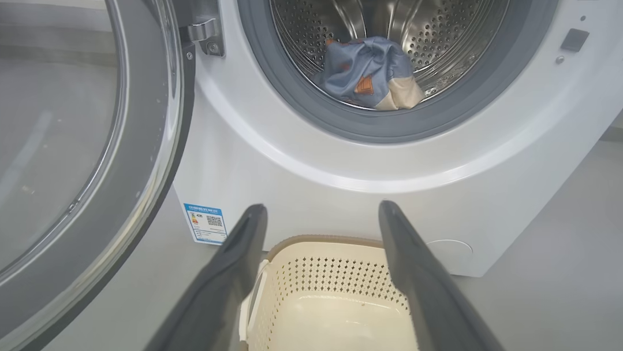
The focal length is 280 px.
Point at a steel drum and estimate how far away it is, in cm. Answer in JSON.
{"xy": [424, 4], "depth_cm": 54.8}
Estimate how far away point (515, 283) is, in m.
0.54
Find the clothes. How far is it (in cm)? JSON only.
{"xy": [368, 71], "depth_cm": 38.6}
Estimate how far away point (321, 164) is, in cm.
39.7
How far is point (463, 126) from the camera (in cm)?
34.9
